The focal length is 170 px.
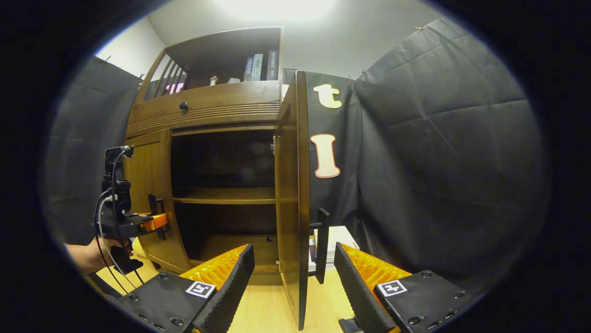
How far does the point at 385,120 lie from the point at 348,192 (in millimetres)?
578

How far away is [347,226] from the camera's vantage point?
3.474ft

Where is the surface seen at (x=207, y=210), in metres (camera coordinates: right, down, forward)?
(-0.466, 0.255, 0.774)

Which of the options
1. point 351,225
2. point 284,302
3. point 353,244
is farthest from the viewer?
point 351,225

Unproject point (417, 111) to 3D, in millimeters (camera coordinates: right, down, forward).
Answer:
(584, -309, 616)

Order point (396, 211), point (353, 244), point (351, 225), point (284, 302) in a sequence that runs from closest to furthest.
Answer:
point (284, 302)
point (353, 244)
point (396, 211)
point (351, 225)

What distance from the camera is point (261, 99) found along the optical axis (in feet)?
1.394

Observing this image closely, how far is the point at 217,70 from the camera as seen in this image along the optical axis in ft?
2.440

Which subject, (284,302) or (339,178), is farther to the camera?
(339,178)

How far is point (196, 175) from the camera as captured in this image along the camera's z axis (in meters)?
0.756

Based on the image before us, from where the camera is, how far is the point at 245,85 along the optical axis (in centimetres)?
42.3

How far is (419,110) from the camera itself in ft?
1.966

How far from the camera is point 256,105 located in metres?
0.421

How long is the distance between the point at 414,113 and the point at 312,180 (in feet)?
2.429

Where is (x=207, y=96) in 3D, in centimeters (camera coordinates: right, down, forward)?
(-25.5, -23.7, 40.5)

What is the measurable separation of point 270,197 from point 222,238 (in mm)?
479

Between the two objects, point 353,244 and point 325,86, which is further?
point 325,86

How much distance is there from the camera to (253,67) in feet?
1.860

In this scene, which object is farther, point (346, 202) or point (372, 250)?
point (346, 202)

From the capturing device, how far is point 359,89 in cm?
110.4

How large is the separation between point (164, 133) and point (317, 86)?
1.169 meters

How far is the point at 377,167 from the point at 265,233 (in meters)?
0.760

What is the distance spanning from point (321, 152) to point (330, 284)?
2.710 ft
